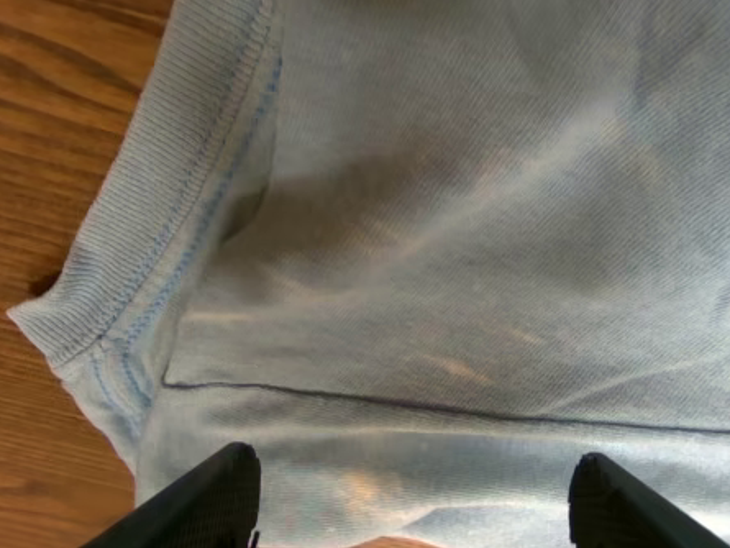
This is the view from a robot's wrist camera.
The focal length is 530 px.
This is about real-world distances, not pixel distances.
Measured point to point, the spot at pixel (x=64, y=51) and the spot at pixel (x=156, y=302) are 2.3 inches apart.
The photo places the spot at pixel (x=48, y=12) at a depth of 4.2 inches.
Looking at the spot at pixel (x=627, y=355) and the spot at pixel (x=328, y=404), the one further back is the spot at pixel (x=328, y=404).
